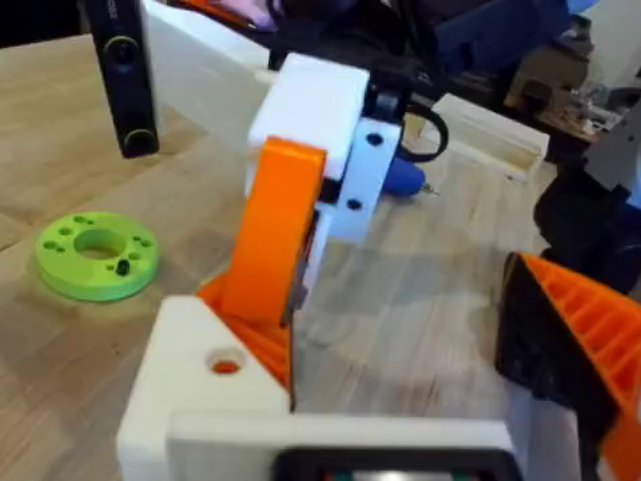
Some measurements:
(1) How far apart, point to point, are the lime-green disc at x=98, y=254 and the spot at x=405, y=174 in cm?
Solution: 36.3 cm
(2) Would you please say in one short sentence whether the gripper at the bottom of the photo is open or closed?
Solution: The gripper is open.
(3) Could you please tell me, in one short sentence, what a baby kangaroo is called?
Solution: A baby kangaroo is called a joey.
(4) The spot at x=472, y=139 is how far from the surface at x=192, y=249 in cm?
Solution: 54.7 cm
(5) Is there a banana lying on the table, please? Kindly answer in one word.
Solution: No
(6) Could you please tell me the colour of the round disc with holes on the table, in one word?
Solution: Green
